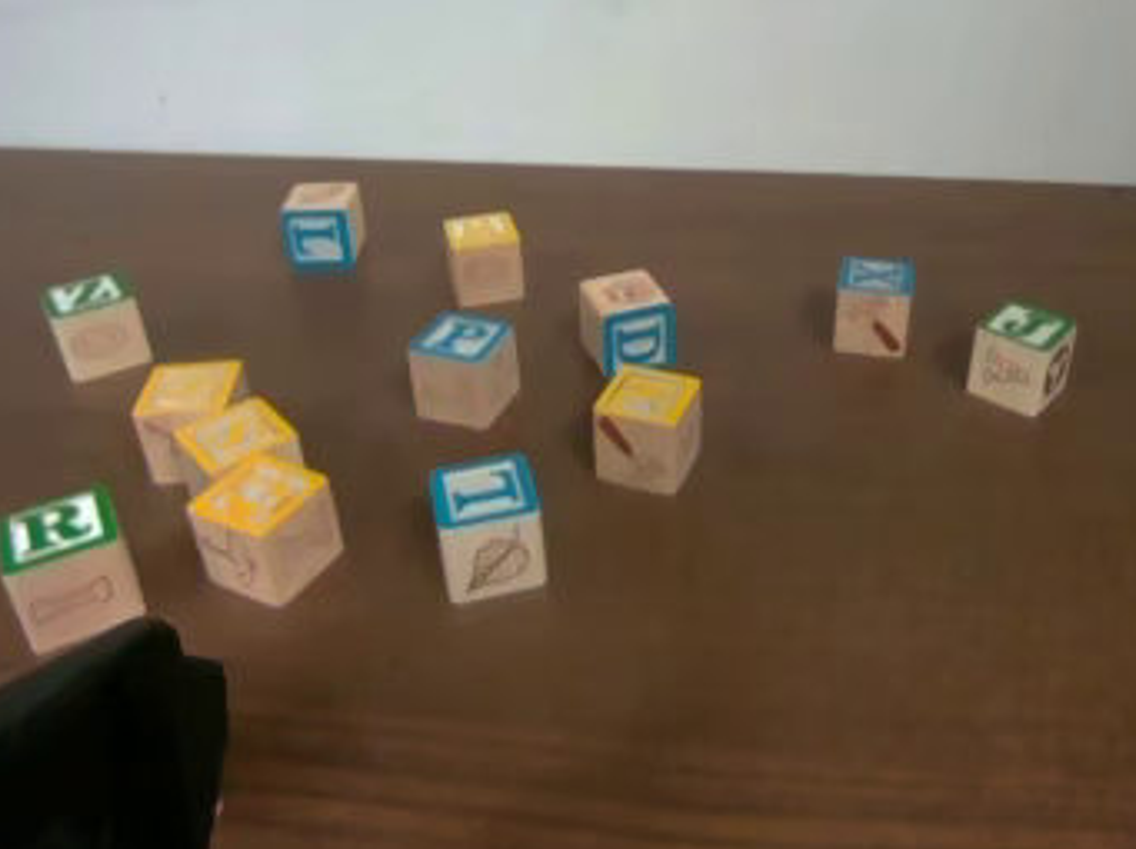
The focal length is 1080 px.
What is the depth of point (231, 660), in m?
0.31
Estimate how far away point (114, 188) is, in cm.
60.0
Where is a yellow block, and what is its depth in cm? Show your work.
Position in the image: (651, 394)
Edge pixels: (607, 388), (690, 401)
Size in pixels = √((690 - 607)² + (401 - 388)²) = 84 px
Actual size ≈ 2.9 cm
Depth = focal length · actual size / size in pixels = 1080 · 2.9 / 84 = 37.3 cm
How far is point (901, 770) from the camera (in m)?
0.28
